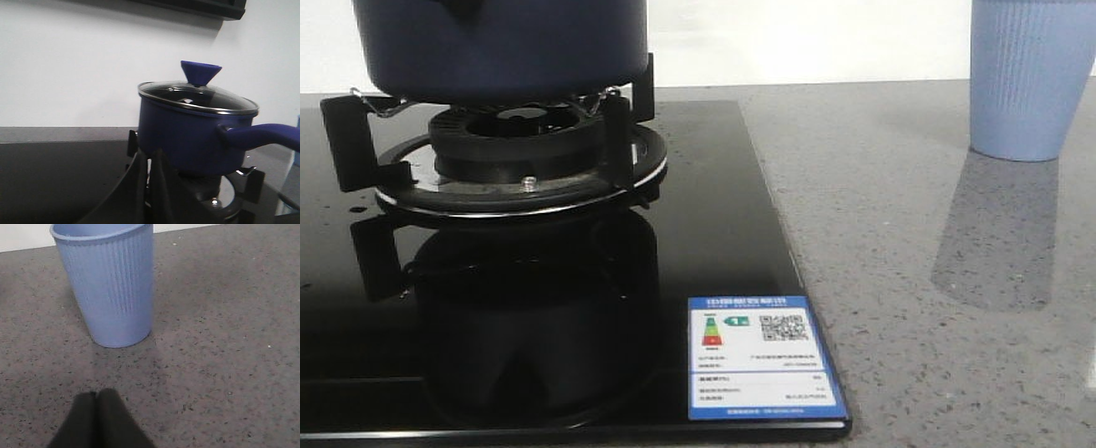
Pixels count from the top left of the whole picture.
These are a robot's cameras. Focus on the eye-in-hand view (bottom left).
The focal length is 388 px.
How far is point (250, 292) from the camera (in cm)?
37.5
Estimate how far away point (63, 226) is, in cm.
32.3
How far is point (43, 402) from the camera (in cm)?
29.0
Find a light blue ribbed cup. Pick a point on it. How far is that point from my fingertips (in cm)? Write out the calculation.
Where the fingertips would meet: at (100, 419), depth ≈ 11.7 cm
Light blue ribbed cup: at (108, 275), depth ≈ 28.3 cm
Ahead = object depth - fingertip depth = 28.3 - 11.7 = 16.6 cm
Right of the fingertips ≈ 0.7 cm
Down from the fingertips ≈ -6.0 cm
Distance = √(ahead² + right² + down²) = √(16.6² + 0.7² + (-6.0)²) = 17.7 cm
